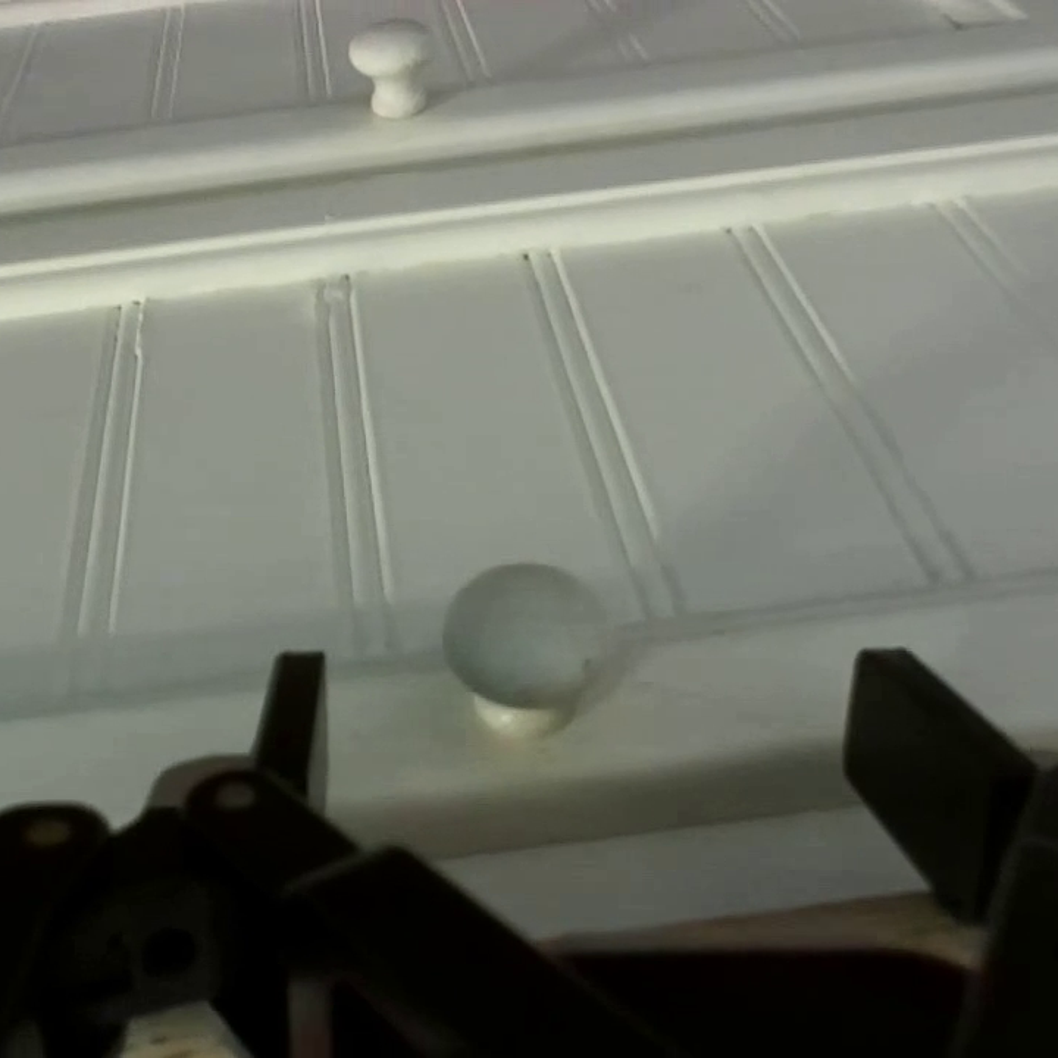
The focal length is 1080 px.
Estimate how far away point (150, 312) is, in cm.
28.9
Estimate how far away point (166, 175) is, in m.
0.32
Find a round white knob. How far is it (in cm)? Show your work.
Position in the image: (529, 641)
Endpoints: (488, 571), (572, 713)
Span in pixels = sqrt((572 - 488)^2 + (713 - 571)^2) = 165 px
True span ≈ 2.7 cm
Distance = focal length * true span / span in pixels = 1080 * 2.7 / 165 = 17.7 cm
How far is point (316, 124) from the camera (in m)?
0.33
